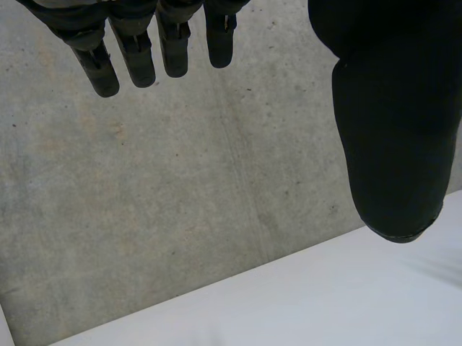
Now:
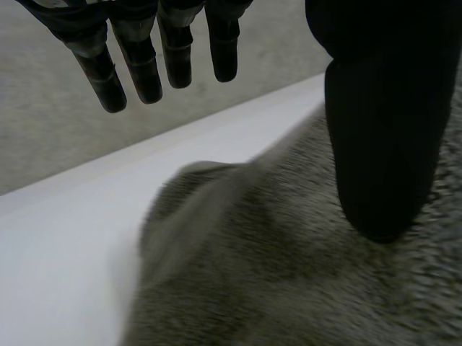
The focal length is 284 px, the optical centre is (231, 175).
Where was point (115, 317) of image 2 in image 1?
out of view
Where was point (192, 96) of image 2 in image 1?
[324, 217]
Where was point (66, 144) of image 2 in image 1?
[215, 260]
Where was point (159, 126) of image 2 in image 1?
[293, 245]
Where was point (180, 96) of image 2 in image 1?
[313, 218]
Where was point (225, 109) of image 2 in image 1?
[356, 230]
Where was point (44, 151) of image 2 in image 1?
[199, 265]
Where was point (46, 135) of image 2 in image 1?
[202, 252]
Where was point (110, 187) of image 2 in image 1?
[264, 320]
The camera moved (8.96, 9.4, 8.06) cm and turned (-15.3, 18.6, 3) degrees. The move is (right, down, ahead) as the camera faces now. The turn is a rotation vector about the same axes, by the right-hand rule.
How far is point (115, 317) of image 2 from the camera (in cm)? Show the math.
In image 1: out of view, so can't triangulate
Depth by eye ≈ 19.2 cm
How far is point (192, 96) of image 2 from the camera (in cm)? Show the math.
In image 1: (324, 217)
Lens distortion: small
Corrected for the turn = (324, 217) rotated by (15.3, -18.6, -3) degrees = (228, 138)
Shift in y = 138 − 96 = 42 px
Pixels from centre = 138 − 175 = -37 px
Depth = (focal length × move down − pixels from centre × move ahead) / shift = (284 × 9.4 − (-37) × 8.06) / 42 = (2669.6 − (-298.22)) / 42 = 2967.82 / 42 = 70.7 cm
